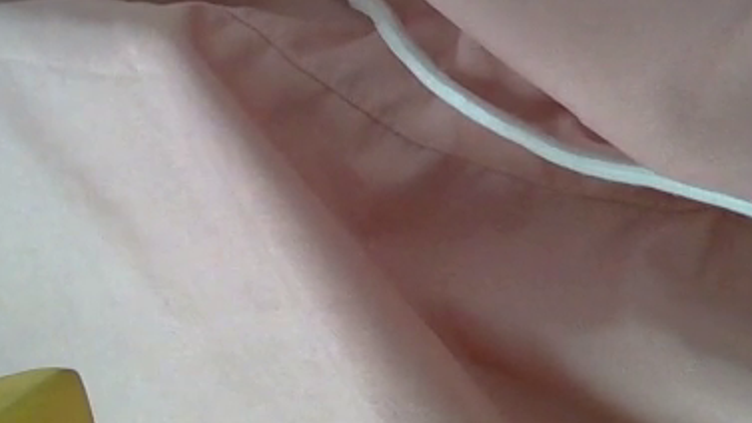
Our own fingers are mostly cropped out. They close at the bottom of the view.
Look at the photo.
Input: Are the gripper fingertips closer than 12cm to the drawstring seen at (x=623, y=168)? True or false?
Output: true
